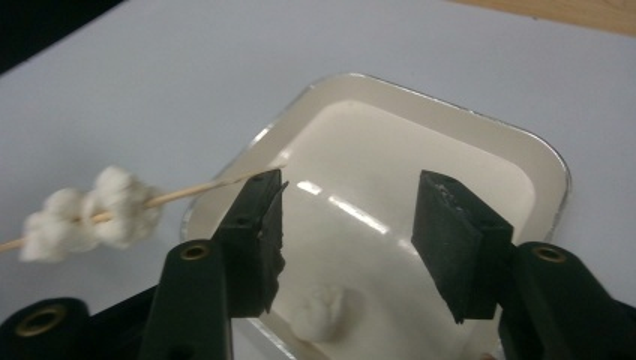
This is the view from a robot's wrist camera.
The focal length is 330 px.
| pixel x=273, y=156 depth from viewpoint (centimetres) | 20.3 |
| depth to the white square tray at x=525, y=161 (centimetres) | 16.7 |
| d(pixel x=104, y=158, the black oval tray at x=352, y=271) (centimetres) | Black oval tray not visible. |
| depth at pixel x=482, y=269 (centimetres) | 7.1 |
